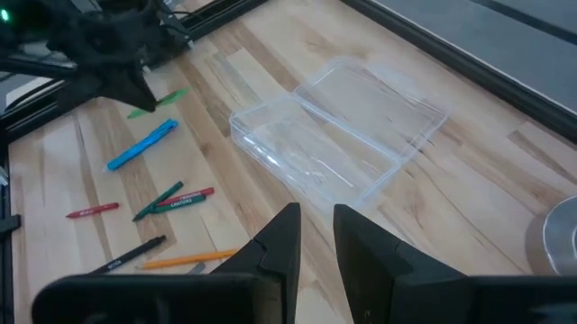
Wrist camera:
Question: From the fingertips, how far forward (along the gripper axis) is the green marker at pixel (x=199, y=198)? Answer in millimeters.
Answer: 283 mm

Question: Tell me which way, left or right, the TCP should go for the green marker at pixel (x=199, y=198).
Answer: Left

